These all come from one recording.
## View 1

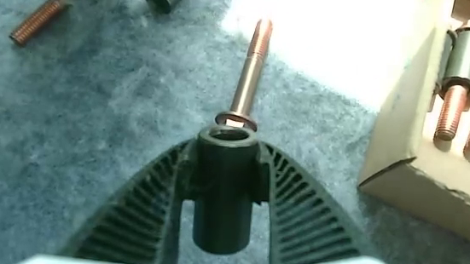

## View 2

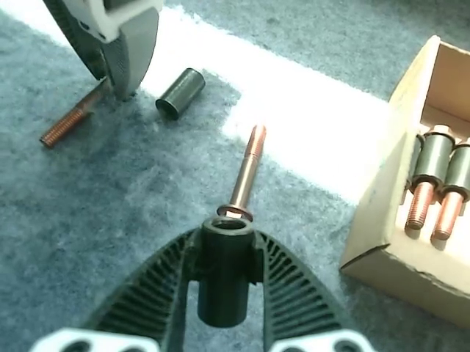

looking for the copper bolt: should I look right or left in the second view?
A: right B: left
A: right
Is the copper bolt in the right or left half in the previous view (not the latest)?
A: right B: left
A: right
